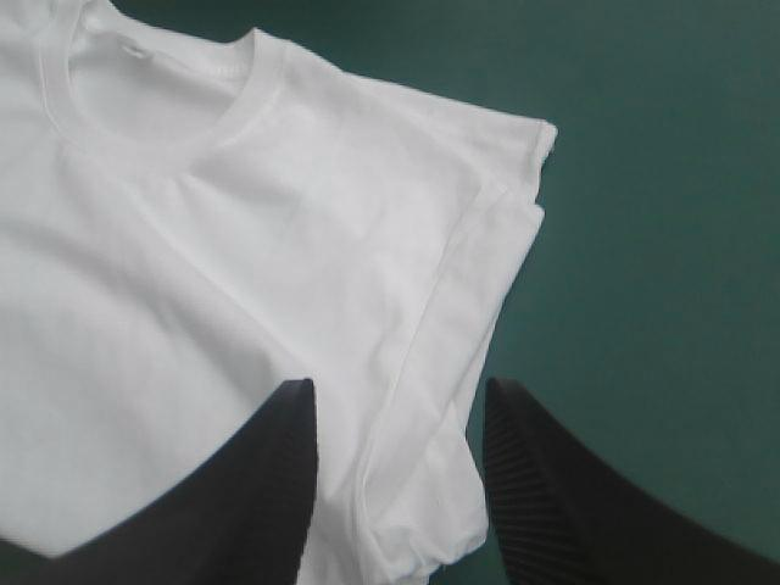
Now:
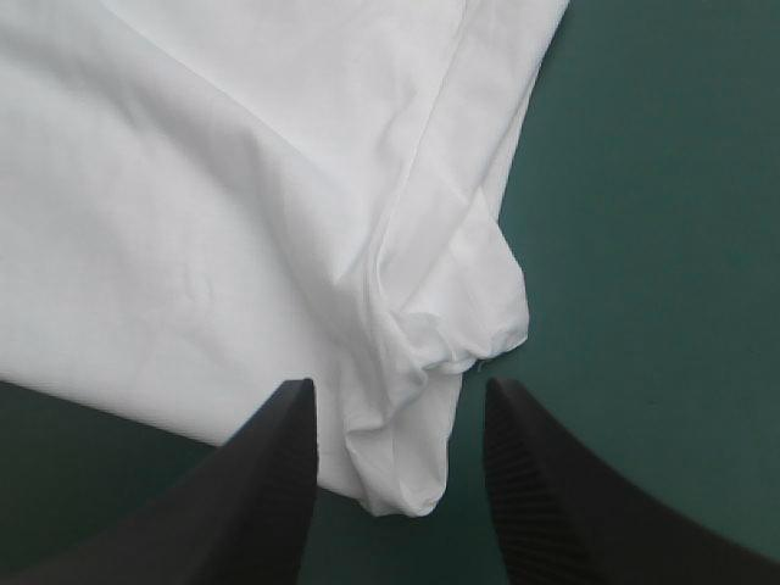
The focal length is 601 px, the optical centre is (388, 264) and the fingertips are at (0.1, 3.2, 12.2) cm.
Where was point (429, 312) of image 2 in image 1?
[404, 524]
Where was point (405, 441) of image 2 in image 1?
out of view
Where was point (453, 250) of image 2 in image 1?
[428, 457]
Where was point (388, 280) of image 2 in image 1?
[370, 497]
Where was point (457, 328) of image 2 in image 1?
[427, 534]
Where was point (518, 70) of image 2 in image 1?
[485, 305]
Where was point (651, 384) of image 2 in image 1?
out of view
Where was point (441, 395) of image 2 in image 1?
out of view
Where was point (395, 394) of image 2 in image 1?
out of view
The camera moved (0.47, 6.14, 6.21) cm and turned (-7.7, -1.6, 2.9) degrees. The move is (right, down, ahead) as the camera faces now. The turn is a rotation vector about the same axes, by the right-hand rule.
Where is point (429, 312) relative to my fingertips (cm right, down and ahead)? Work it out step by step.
Match in image 1: (404, 524)
Lens distortion: small
Corrected for the turn = (404, 524) rotated by (7.7, 1.6, -2.9) degrees = (430, 432)
Shift in y = 432 − 312 = 120 px
Pixels from centre = 432 − 264 = 168 px
Depth = (focal length × move down − pixels from centre × move ahead) / shift = (601 × 6.14 − 168 × 6.21) / 120 = (3690.14 − 1043.28) / 120 = 2646.86 / 120 = 22.1 cm
Right of the camera = (x − centre x) × depth / focal length = (429 − 388) × 22.1 / 601 = 1.5 cm
Down from the camera = (y − centre y) × depth / focal length = (312 − 264) × 22.1 / 601 = 1.8 cm
From the fingertips = (right, down, depth) − fingertips = (1.5, 1.8, 22.1) − (0.1, 3.2, 12.2) = (1.4, -1.4, 9.9) cm
Between the fingers? no
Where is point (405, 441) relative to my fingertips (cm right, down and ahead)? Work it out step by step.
Match in image 1: out of view, so can't triangulate
Depth ≈ 22.8 cm
Right of the camera = (x − centre x) × depth / focal length = (405 − 388) × 22.8 / 601 = 0.6 cm
Down from the camera = (y − centre y) × depth / focal length = (441 − 264) × 22.8 / 601 = 6.7 cm
From the fingertips = (right, down, depth) − fingertips = (0.6, 6.7, 22.8) − (0.1, 3.2, 12.2) = (0.5, 3.5, 10.6) cm
Between the fingers? no
